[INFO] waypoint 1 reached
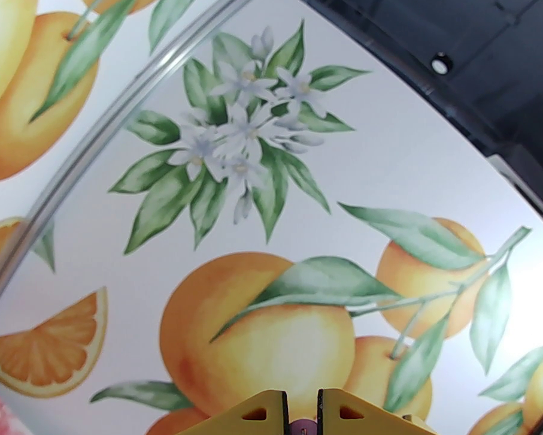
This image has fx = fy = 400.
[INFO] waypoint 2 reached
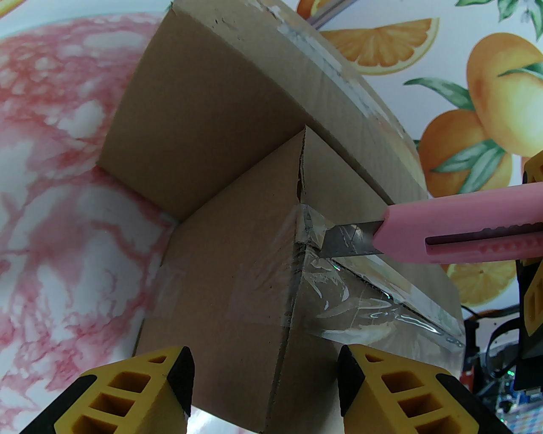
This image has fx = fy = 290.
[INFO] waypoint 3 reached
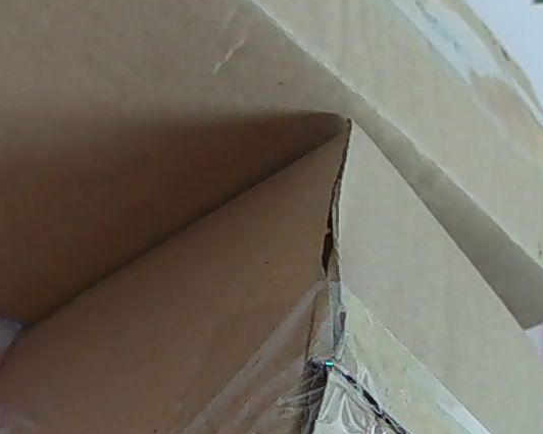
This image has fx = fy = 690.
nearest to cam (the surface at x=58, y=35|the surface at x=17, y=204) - The surface at x=58, y=35.
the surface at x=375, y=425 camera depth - 4 in.
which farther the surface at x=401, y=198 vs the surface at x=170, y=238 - The surface at x=170, y=238.
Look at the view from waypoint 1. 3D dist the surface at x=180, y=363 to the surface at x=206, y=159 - 13 in.
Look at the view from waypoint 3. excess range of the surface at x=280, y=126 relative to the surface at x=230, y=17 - 1 in.
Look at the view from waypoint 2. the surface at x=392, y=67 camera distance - 23 in.
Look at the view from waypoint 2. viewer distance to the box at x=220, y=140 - 6 in.
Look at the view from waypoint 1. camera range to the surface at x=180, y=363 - 24 in.
